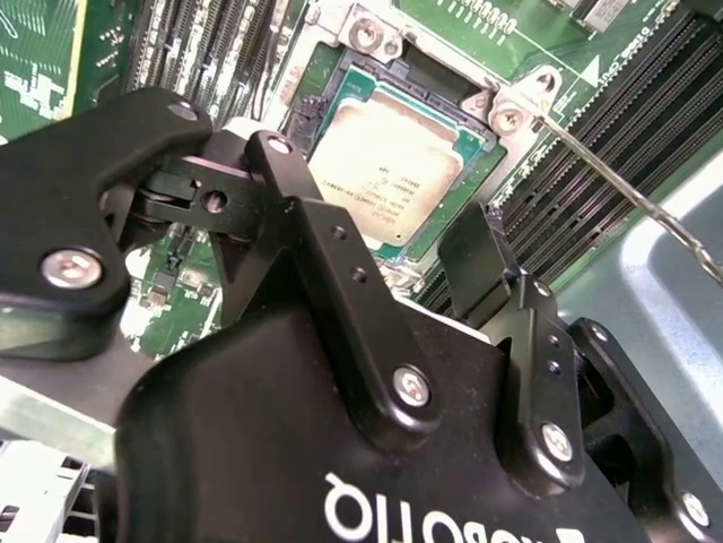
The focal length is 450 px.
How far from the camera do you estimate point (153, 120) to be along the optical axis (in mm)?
94

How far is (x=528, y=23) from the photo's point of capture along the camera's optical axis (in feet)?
0.381

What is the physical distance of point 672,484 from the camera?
3.41 inches

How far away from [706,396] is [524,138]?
0.089 m

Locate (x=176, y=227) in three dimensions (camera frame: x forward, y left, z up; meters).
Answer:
(0.159, 0.065, 0.015)

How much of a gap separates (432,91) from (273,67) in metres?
0.045

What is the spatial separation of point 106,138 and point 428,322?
71mm

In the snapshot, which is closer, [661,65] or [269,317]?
[269,317]

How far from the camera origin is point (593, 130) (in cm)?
13.3

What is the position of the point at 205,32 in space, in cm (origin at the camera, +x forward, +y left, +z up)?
(11.7, 4.0, 6.2)

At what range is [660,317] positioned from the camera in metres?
0.143

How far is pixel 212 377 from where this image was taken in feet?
0.199

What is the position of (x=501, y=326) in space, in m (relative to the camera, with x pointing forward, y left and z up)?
(0.110, -0.035, -0.014)

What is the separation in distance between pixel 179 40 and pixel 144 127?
4.2cm

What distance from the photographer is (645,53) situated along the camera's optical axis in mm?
121

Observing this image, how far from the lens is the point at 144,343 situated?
20.2cm

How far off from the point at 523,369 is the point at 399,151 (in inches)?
2.95

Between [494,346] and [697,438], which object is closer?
[494,346]

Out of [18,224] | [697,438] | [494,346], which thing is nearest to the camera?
[18,224]

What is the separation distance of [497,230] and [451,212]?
0.017 m

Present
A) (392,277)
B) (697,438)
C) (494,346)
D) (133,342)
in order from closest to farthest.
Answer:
1. (494,346)
2. (697,438)
3. (392,277)
4. (133,342)

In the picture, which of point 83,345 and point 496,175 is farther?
point 496,175

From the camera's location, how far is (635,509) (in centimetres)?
8.8
